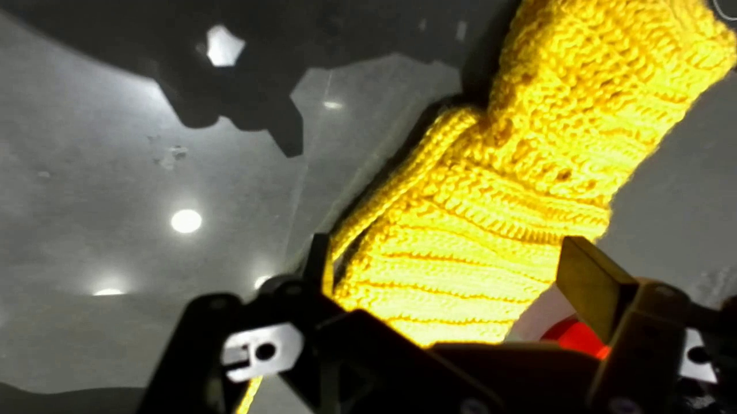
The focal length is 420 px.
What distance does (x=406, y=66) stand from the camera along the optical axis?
0.190 meters

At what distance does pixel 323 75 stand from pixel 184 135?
0.063 metres

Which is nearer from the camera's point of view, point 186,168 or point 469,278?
point 186,168

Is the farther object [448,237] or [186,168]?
[448,237]

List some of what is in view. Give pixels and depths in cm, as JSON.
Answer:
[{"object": "yellow knitted cloth", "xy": [512, 196], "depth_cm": 22.5}]

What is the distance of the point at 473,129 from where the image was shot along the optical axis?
0.207 m

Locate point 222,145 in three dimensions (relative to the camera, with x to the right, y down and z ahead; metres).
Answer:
(-0.063, -0.027, 0.182)

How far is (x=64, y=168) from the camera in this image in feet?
0.543

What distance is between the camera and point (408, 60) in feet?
0.621

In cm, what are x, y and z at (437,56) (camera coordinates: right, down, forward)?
(3.1, -6.9, 19.3)

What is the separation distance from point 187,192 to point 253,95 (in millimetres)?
55

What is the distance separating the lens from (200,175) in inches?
7.38

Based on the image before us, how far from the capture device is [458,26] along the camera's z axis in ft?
0.615

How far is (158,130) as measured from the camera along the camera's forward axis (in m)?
0.169

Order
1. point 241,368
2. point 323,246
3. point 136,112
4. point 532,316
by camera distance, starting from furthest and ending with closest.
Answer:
point 532,316 → point 136,112 → point 323,246 → point 241,368

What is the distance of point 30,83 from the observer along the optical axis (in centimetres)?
14.5

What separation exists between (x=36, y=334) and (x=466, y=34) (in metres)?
0.250

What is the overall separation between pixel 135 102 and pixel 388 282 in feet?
0.529
